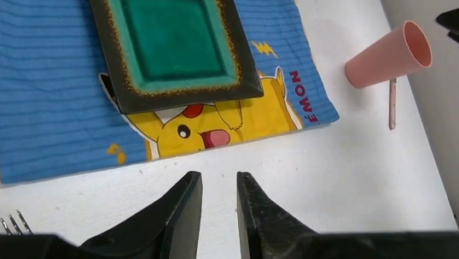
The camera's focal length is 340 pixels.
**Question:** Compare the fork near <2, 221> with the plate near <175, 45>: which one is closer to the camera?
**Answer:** fork

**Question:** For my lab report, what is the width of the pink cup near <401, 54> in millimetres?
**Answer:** 72

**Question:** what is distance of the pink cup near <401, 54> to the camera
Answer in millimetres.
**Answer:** 542

